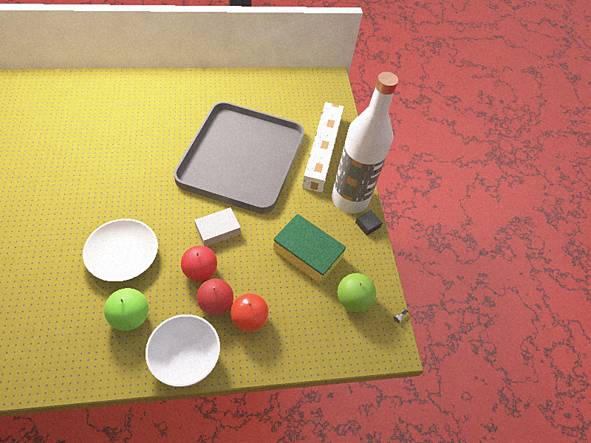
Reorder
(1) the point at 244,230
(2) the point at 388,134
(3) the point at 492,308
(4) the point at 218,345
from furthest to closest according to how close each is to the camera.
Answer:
1. (3) the point at 492,308
2. (1) the point at 244,230
3. (2) the point at 388,134
4. (4) the point at 218,345

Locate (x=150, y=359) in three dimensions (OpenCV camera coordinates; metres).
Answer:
(-0.218, 0.207, 0.721)

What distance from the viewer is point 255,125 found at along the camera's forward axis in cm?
103.6

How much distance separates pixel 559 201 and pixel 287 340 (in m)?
1.854

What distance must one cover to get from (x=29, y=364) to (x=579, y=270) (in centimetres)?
200.7

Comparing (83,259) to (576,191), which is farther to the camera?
(576,191)

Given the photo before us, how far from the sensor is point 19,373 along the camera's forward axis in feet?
2.375

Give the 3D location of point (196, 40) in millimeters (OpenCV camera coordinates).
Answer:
(-219, -400, 1063)

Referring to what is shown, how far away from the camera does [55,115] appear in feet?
3.301

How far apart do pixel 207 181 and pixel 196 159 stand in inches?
2.34

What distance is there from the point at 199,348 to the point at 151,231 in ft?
0.747

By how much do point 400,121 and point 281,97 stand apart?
4.559 ft

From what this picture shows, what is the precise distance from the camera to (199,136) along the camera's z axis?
0.999m

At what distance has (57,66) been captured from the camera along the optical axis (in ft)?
3.531

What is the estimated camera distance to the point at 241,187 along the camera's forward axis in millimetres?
944

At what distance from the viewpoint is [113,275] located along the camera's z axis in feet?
2.672

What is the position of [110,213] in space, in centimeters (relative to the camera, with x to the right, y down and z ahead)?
(-34.3, -1.4, 88.9)

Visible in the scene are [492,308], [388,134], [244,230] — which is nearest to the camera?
[388,134]

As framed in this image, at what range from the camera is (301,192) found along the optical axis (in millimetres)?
954

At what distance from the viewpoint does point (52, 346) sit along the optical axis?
29.50 inches

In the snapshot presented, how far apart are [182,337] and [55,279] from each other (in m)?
0.245

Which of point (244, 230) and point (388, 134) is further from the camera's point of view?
point (244, 230)

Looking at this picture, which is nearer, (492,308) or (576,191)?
(492,308)
